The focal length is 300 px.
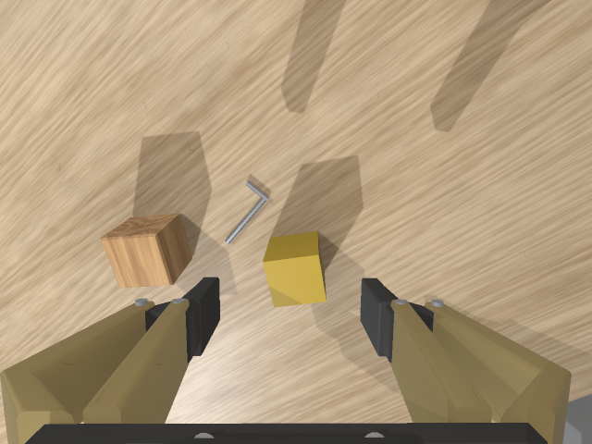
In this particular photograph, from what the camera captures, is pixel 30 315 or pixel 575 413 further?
pixel 575 413

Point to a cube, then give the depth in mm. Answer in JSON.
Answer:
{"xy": [295, 269], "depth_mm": 183}

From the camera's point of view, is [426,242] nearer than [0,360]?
Yes

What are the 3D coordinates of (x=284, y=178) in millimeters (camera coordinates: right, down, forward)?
(-8, -29, 196)

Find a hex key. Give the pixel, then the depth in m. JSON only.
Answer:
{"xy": [251, 212], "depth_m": 0.204}

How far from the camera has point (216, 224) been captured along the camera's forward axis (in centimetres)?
21.2

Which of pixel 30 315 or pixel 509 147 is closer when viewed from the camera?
pixel 509 147

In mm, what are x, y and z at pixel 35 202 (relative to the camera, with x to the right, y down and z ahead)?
(-183, -14, 213)

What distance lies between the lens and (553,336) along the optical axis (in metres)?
0.234

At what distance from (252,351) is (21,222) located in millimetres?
200

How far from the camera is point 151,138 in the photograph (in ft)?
0.626

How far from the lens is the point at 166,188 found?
0.667 feet

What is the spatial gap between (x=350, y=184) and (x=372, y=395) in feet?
0.644

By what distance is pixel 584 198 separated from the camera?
19.1cm

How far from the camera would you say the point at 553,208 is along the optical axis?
195 millimetres

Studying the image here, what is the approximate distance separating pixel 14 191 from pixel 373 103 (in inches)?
9.79

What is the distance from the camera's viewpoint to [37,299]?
247 mm

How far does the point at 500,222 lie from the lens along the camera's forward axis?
0.200 metres

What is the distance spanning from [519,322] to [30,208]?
1.215 feet
